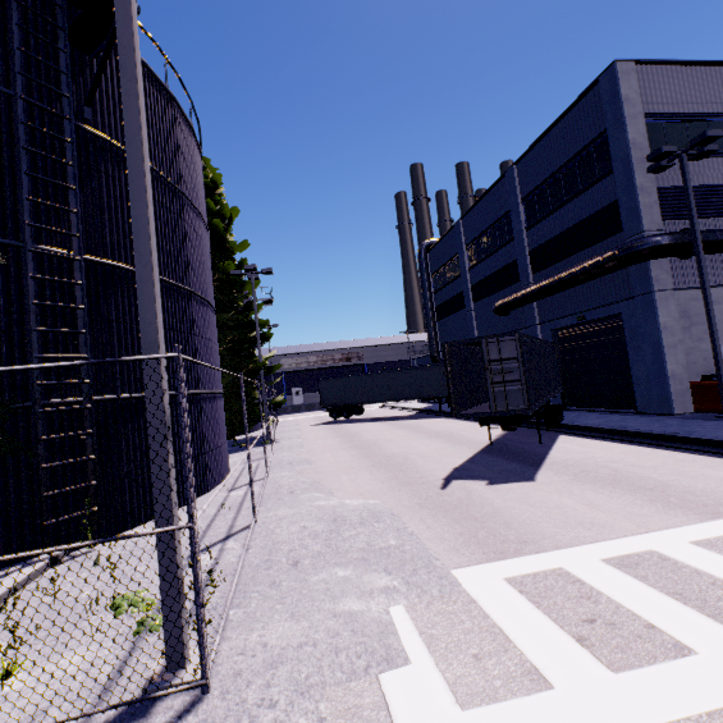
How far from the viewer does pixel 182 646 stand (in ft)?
12.7

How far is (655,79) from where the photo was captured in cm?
1839

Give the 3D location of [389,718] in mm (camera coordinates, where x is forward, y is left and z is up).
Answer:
(3354, -220, -2905)

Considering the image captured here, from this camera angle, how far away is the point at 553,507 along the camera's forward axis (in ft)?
26.2

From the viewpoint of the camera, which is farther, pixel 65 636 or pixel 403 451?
pixel 403 451

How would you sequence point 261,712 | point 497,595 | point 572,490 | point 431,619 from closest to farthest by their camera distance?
point 261,712 < point 431,619 < point 497,595 < point 572,490

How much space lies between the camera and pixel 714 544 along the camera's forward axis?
19.2ft

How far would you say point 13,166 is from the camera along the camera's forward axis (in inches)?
305

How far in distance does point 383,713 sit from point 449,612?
161 cm

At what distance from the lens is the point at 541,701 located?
11.2 feet

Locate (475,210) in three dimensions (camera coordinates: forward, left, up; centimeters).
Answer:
(3119, -850, 1136)

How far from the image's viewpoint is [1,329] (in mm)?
7291

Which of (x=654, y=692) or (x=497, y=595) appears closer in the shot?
(x=654, y=692)

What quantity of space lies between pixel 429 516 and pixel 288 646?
4473mm

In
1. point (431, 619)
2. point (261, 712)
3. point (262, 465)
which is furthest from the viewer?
point (262, 465)

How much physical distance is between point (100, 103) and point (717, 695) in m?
14.1

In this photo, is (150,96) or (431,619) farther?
(150,96)

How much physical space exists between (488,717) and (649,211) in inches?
791

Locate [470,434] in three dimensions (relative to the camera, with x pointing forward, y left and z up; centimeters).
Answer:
(1872, -486, -330)

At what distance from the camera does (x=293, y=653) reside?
13.5 ft

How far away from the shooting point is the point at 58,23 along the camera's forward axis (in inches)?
337

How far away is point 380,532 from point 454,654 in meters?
3.26

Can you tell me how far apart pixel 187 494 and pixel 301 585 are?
266 cm
